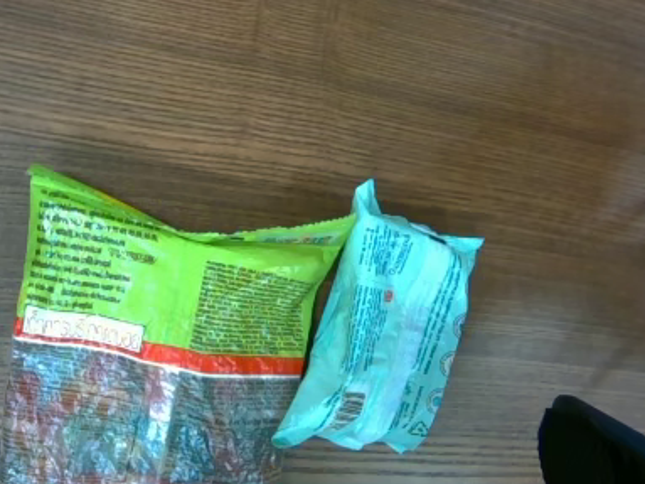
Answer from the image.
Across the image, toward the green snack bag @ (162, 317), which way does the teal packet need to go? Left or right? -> Left.
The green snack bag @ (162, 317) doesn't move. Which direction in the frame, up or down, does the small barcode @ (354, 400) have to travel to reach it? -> Up.
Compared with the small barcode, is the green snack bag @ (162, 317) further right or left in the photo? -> Left.
